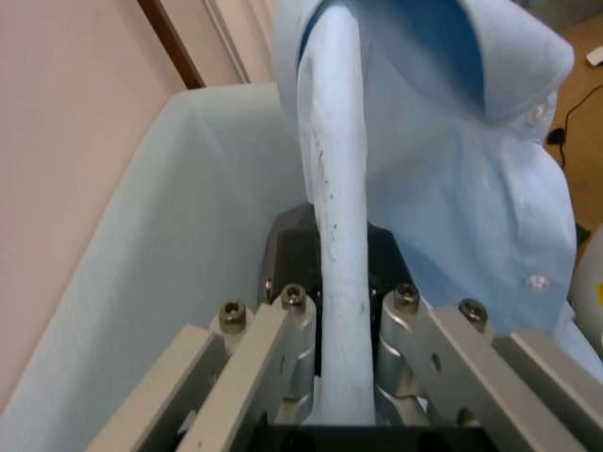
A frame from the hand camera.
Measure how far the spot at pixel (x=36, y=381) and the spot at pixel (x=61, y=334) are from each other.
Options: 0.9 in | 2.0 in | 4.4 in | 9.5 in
2.0 in
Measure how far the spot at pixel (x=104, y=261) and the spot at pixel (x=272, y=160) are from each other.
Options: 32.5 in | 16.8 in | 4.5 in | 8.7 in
16.8 in
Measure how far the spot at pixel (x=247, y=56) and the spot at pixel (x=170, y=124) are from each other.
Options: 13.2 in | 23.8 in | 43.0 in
23.8 in
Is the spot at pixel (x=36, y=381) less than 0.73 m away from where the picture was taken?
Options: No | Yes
Yes
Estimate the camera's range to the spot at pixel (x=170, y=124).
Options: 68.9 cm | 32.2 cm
68.9 cm
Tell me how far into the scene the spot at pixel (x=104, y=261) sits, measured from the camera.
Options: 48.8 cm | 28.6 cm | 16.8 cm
48.8 cm
